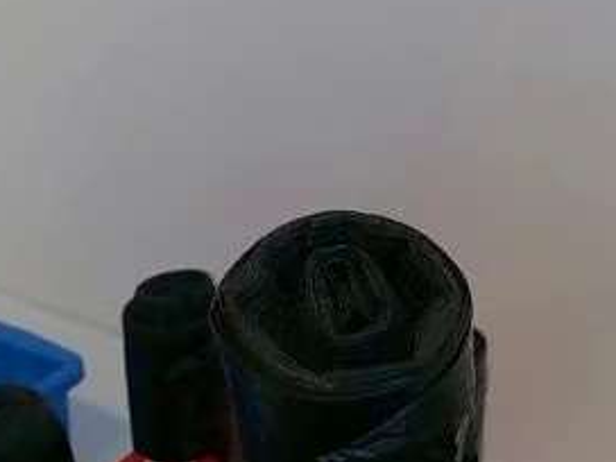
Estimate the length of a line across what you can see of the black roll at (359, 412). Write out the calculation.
True size ≈ 3.6 cm
Edges: (240, 439), (474, 387)
Size in pixels = sqrt((474 - 240)^2 + (439 - 387)^2) = 240 px
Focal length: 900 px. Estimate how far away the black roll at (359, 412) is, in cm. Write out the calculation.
Depth = focal length * true size / size in pixels = 900 * 3.6 / 240 = 13.5 cm
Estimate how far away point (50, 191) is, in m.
0.595
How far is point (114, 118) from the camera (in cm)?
54.6
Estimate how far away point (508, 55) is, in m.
0.406
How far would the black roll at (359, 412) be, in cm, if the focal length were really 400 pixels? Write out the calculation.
Depth = focal length * true size / size in pixels = 400 * 3.6 / 240 = 6.0 cm
